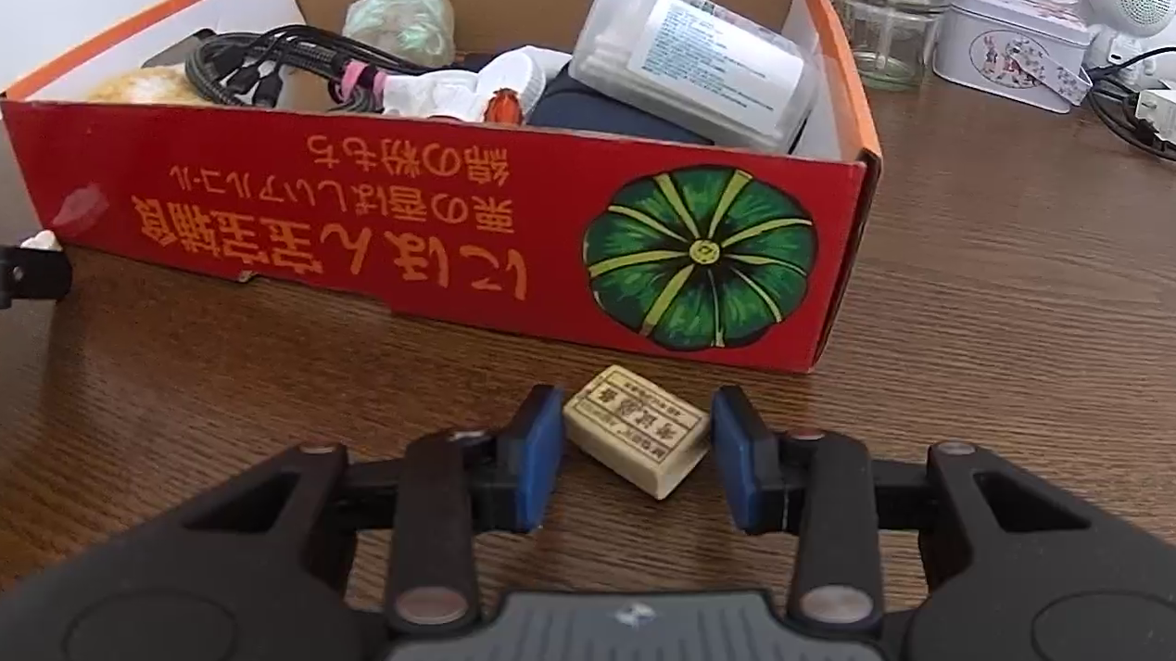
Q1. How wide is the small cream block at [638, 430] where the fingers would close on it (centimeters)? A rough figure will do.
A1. Probably around 2cm.

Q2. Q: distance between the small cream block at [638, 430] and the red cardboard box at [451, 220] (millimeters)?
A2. It's about 76mm.

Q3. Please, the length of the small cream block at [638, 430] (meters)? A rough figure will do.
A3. It comes to about 0.03m.

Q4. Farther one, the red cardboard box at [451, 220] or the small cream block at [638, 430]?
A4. My answer is the red cardboard box.

